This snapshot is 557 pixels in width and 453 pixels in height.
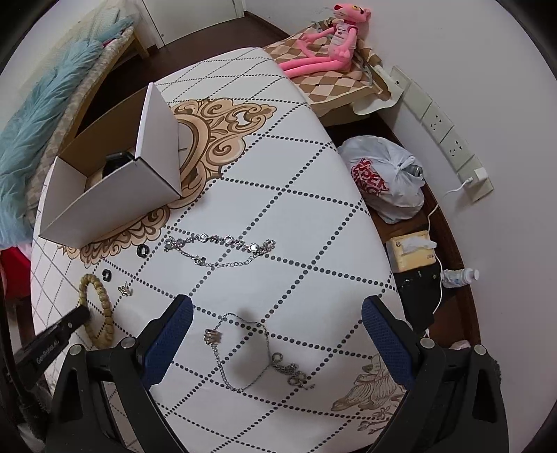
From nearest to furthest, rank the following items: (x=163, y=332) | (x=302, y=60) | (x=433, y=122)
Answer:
(x=163, y=332) → (x=433, y=122) → (x=302, y=60)

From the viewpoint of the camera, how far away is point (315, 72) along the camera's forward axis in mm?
539

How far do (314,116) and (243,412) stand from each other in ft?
0.958

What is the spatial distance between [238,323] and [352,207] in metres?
0.130

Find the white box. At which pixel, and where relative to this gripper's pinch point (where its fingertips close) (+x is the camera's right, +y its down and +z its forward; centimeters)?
[115,195], offset (-14.0, -7.2, 1.5)

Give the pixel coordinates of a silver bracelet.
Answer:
(219, 249)

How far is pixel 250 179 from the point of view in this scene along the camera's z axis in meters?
0.187

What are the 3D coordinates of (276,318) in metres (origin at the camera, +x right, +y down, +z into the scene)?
(-0.001, 0.061, 0.153)

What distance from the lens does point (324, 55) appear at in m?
0.554

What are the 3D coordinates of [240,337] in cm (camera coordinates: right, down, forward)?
(-2.8, 7.7, 15.1)

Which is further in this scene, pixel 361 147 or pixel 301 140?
pixel 361 147

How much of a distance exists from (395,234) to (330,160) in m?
0.511

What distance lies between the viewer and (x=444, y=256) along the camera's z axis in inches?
20.70

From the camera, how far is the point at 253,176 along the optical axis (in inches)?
7.39

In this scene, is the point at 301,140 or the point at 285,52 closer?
the point at 301,140

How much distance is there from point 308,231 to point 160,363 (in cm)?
13.7

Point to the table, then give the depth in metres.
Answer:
(313,244), 0.165 metres

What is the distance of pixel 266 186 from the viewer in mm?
183

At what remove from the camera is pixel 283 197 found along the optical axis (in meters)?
0.179

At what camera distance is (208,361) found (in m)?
0.147

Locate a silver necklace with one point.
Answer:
[251, 352]
